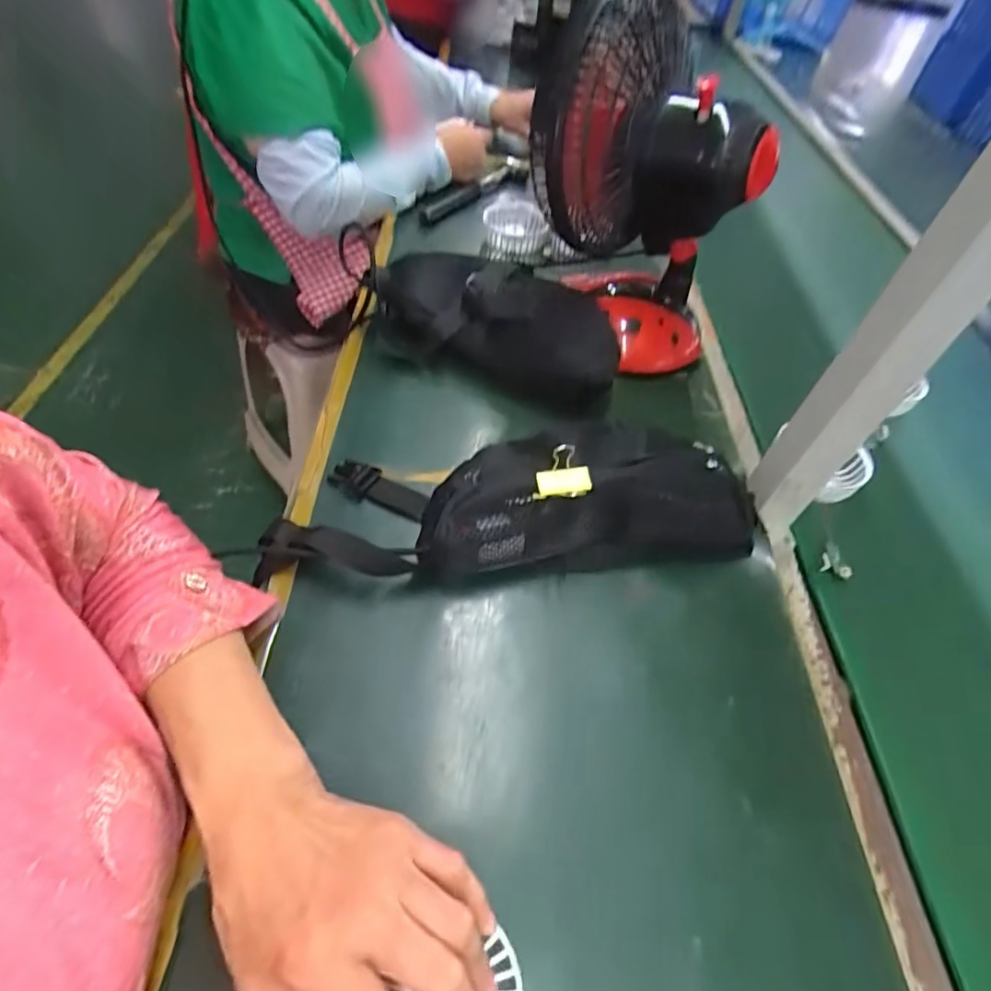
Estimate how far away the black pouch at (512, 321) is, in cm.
61.7
